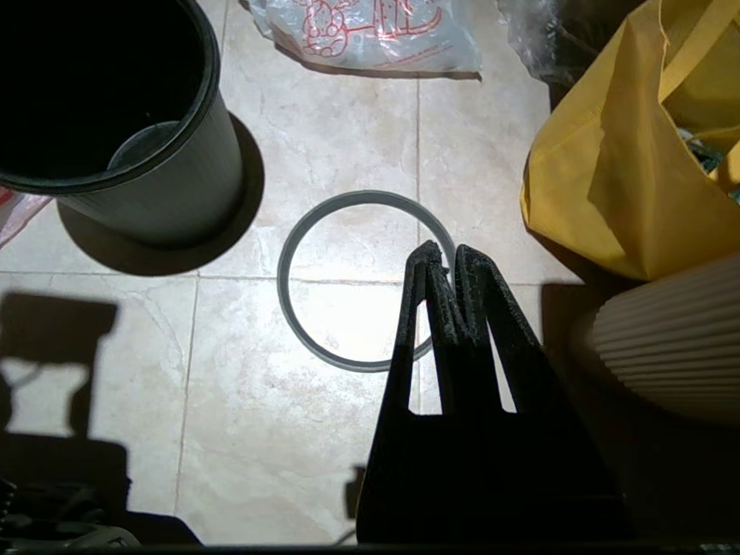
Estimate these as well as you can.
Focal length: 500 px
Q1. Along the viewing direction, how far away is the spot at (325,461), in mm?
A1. Depth: 645 millimetres.

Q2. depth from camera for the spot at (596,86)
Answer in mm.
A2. Approximately 543 millimetres.

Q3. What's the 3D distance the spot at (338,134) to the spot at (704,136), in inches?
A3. The distance is about 19.0 inches.

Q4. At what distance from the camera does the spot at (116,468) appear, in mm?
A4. 642 millimetres from the camera.

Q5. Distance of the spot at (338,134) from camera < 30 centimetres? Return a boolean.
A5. false

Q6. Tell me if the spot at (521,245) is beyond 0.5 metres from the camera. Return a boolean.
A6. true

